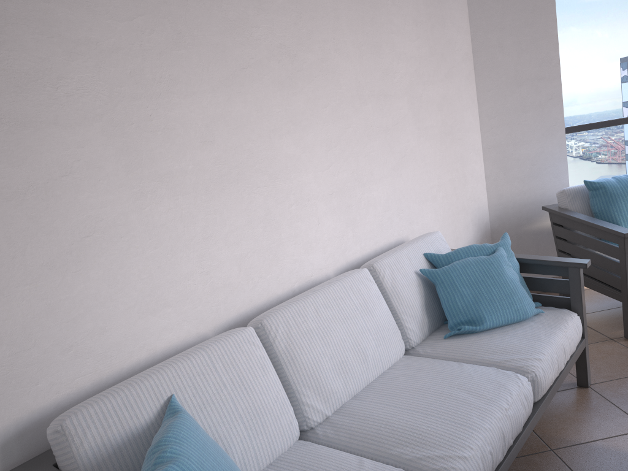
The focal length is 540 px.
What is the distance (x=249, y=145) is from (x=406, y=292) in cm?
91

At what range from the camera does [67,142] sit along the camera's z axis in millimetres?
1461

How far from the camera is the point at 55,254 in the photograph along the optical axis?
1434 mm

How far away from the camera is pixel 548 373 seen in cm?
201

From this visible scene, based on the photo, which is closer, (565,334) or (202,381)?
(202,381)

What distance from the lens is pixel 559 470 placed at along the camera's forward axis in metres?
1.98

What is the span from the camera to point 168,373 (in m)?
1.48

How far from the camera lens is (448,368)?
6.54 ft

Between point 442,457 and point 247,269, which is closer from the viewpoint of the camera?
point 442,457

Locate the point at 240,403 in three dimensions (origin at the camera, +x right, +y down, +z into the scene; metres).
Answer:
(-0.21, 0.49, 1.57)

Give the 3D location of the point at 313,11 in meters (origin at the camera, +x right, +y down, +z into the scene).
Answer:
(0.00, -0.94, 2.27)

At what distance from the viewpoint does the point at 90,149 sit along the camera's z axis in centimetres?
151

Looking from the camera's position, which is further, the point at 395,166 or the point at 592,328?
the point at 592,328

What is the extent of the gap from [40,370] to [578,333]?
2058 mm

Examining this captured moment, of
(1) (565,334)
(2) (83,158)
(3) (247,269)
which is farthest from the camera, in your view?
(1) (565,334)

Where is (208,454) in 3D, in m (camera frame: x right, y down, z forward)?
(-0.25, 0.51, 1.27)

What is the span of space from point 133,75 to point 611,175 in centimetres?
375

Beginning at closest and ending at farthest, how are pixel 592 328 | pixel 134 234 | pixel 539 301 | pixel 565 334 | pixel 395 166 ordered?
pixel 134 234
pixel 565 334
pixel 539 301
pixel 395 166
pixel 592 328

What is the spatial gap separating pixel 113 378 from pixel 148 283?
0.95 feet

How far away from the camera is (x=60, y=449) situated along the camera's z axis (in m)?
1.27

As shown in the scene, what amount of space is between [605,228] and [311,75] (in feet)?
5.95

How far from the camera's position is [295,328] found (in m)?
1.84

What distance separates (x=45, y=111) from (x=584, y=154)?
3.82 meters
